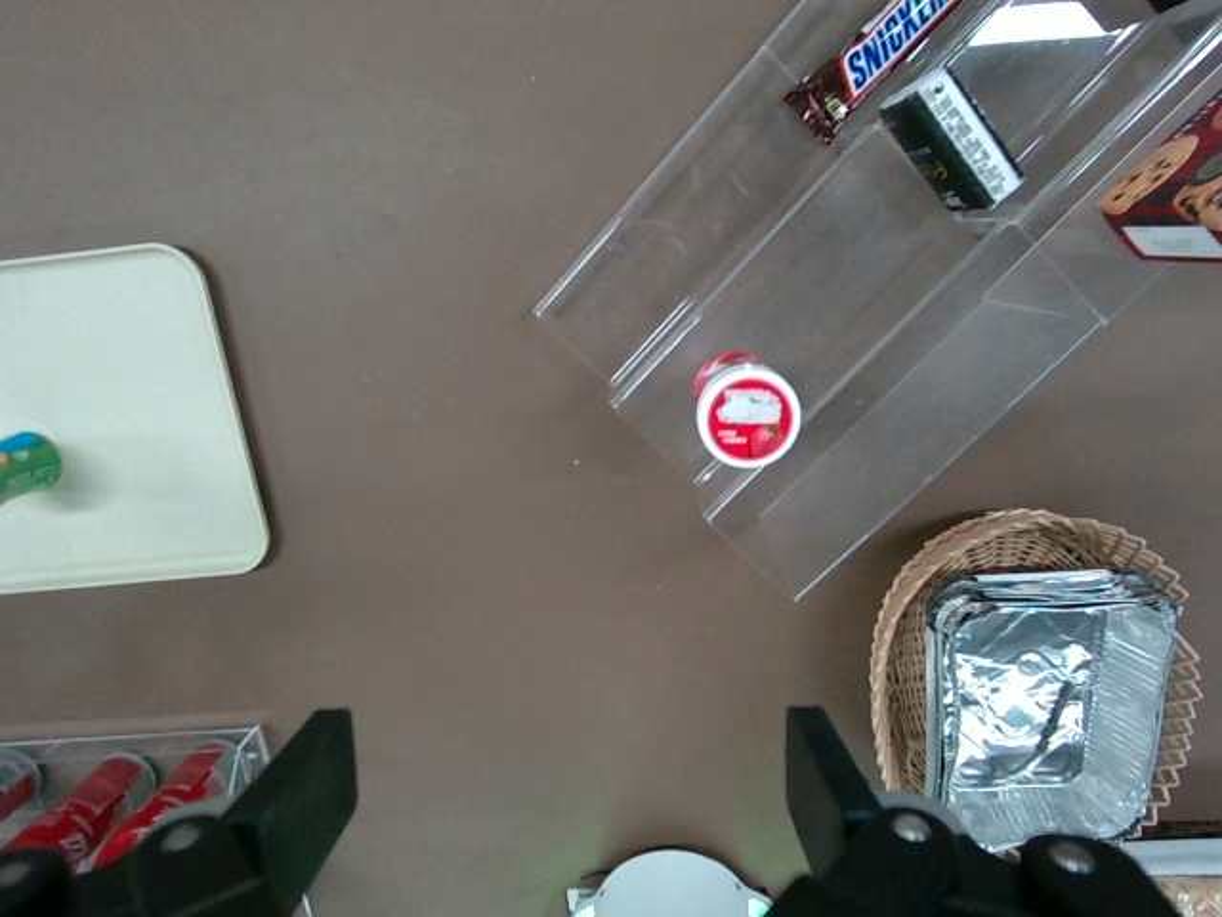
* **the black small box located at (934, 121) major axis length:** 76 mm
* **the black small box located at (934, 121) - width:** 42 mm
